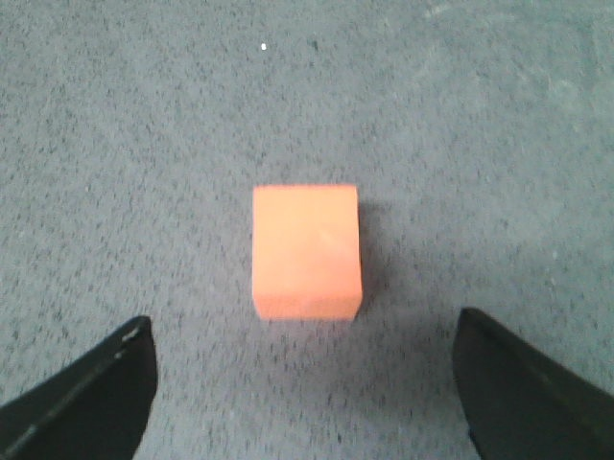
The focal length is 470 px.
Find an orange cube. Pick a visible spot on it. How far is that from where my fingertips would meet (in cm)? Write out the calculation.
Where the fingertips would meet: pixel (315, 348), depth ≈ 11.7 cm
Orange cube: pixel (305, 275), depth ≈ 25.0 cm
Ahead = object depth - fingertip depth = 25.0 - 11.7 = 13.3 cm
Right of the fingertips ≈ -0.2 cm
Down from the fingertips ≈ -0.2 cm
Straight-line distance = √(ahead² + right² + down²) = √(13.3² + (-0.2)² + (-0.2)²) = 13.3 cm
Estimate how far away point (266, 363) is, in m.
0.290
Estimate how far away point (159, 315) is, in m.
0.301
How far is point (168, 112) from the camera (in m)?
0.364
